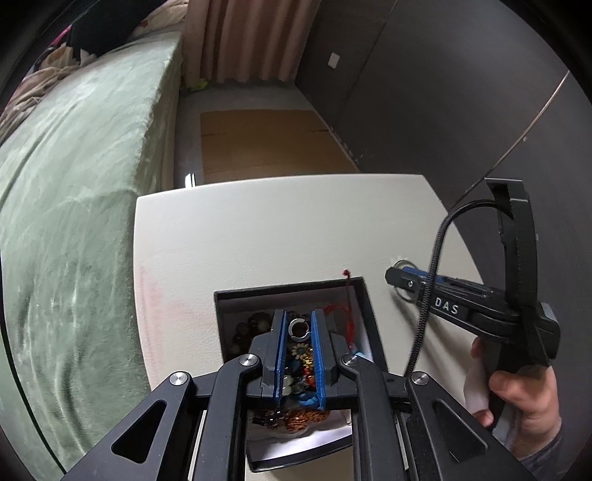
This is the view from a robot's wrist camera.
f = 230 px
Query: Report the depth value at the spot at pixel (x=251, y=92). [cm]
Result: Roughly 116.5 cm.
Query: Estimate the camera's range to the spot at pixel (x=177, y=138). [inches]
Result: The depth is 33.4 in.
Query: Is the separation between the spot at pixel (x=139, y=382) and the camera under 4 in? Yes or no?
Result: No
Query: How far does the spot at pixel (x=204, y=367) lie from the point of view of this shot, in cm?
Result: Looks like 15.3 cm.
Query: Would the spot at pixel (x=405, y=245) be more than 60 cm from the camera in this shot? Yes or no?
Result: No
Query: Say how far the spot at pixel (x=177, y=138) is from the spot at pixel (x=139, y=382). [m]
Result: Around 1.057 m, point to point.
